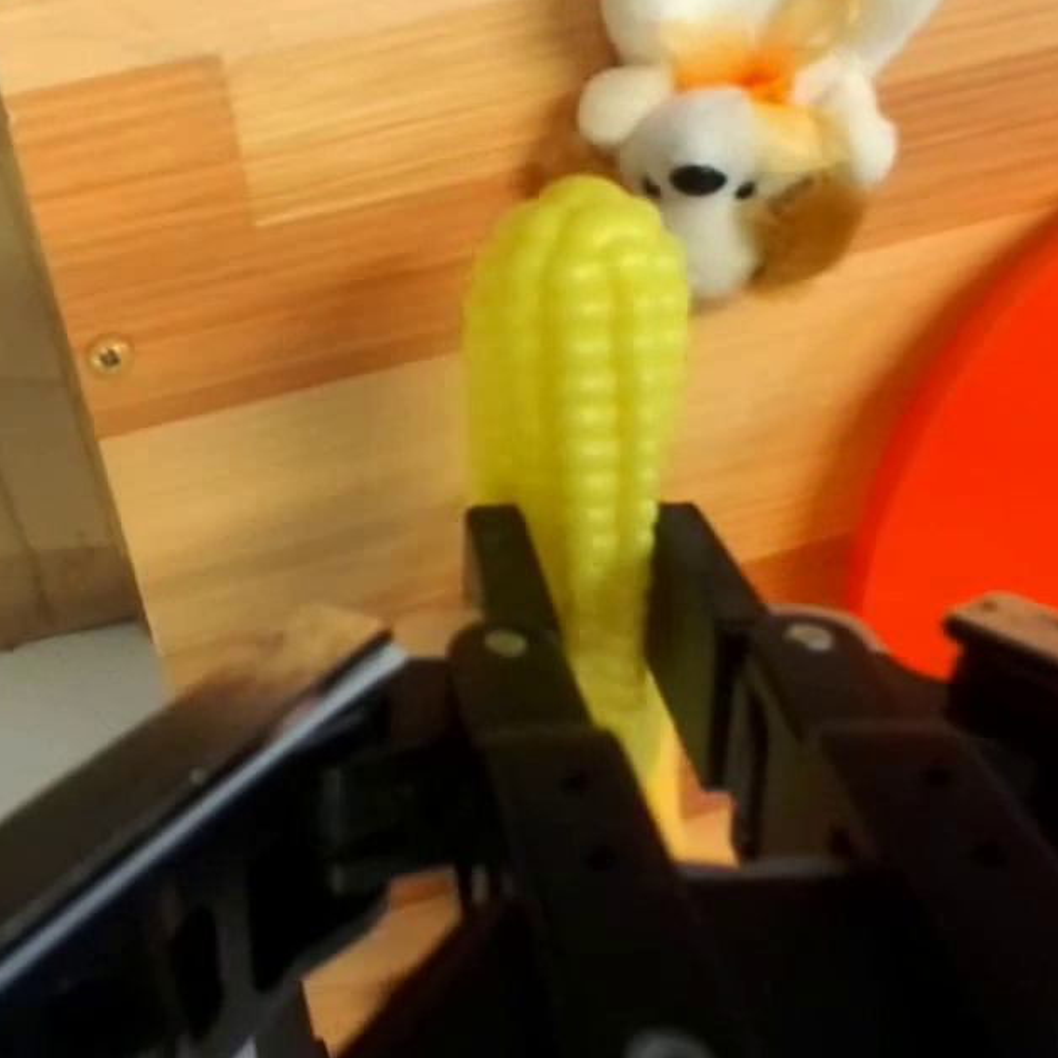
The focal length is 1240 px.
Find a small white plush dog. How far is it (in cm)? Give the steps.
Pixel: (762, 27)
Endpoints: (578, 115), (880, 110)
Span in pixels = √((880 - 578)² + (115 - 110)²) = 302 px
Physical span ≈ 4.8 cm
Depth = focal length · physical span / span in pixels = 1240 · 4.8 / 302 = 19.7 cm
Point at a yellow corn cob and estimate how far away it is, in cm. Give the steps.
Pixel: (582, 292)
Endpoints: (474, 499), (656, 504)
Span in pixels = √((656 - 474)² + (504 - 499)²) = 182 px
Physical span ≈ 2.6 cm
Depth = focal length · physical span / span in pixels = 1240 · 2.6 / 182 = 17.7 cm
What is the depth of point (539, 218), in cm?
16.9
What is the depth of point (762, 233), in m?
0.207
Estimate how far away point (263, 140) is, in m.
0.210
